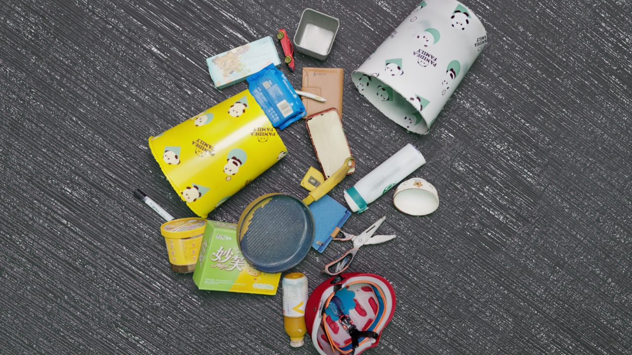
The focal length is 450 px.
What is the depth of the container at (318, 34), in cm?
110.6
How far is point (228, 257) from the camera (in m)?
1.101
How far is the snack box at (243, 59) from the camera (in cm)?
113.9
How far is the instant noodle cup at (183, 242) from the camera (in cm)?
115.2
